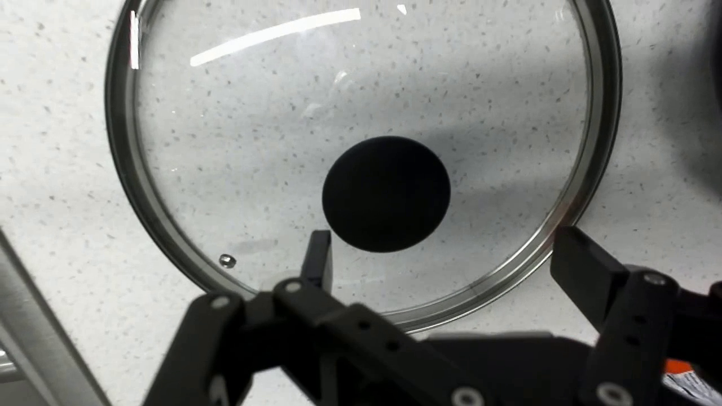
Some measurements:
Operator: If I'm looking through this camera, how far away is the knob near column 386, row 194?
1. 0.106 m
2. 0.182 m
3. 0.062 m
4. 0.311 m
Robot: 2
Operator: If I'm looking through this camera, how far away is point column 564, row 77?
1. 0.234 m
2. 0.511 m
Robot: 1
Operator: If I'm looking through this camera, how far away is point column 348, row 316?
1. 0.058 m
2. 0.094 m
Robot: 2
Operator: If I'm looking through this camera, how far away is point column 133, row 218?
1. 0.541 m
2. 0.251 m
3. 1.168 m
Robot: 2
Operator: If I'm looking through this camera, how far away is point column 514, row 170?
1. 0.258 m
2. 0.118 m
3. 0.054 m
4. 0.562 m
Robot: 1
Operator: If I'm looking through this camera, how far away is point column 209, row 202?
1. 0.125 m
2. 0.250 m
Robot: 2
